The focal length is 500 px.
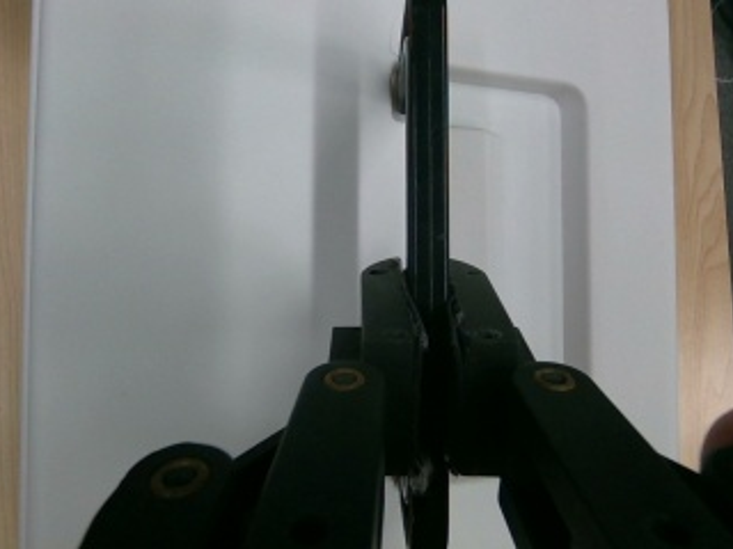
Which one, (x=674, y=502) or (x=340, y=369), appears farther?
(x=340, y=369)

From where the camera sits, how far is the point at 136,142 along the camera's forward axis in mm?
152

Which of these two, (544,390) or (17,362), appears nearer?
(544,390)

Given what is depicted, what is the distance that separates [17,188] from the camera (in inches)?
9.66

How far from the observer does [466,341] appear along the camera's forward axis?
0.077 metres

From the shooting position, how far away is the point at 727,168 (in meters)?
1.157

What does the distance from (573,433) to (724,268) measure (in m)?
0.369

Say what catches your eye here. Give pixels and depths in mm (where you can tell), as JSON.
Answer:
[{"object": "white lid", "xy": [191, 229]}, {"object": "thin black carry handle", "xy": [424, 147], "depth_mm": 89}]

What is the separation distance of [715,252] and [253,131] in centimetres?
34.1

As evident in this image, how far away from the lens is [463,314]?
84mm

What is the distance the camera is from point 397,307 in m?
0.087

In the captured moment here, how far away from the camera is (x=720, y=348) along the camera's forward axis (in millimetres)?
342

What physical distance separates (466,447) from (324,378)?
26 mm

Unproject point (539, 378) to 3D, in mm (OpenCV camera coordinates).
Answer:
(25, 15, 71)

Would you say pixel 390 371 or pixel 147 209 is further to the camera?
pixel 147 209

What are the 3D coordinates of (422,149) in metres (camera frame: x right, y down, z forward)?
(0.010, -0.022, 0.089)

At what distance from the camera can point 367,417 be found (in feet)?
0.209

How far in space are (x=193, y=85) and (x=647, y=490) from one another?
0.520 ft
